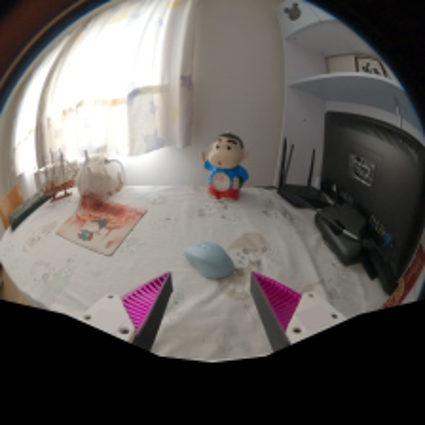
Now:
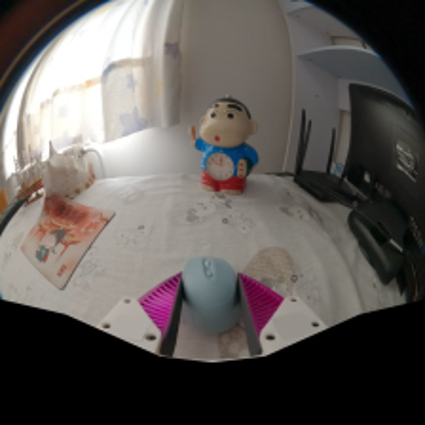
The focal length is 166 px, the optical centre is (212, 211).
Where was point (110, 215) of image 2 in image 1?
[144, 211]
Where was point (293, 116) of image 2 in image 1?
[282, 139]
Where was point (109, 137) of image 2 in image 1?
[133, 152]
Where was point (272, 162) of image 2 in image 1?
[264, 177]
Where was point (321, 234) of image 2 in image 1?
[290, 228]
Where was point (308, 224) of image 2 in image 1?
[280, 221]
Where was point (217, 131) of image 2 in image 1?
[219, 158]
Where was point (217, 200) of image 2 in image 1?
[218, 204]
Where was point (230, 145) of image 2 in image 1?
[228, 167]
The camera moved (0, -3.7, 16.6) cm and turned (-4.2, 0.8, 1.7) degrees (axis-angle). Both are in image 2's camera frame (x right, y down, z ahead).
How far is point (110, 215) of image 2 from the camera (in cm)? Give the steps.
In image 1: (144, 211)
Lens distortion: too large to triangulate
Estimated depth ≈ 29.7 cm
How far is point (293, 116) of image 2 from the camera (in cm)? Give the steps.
In image 1: (282, 139)
Lens distortion: too large to triangulate
Estimated depth ≈ 53.6 cm
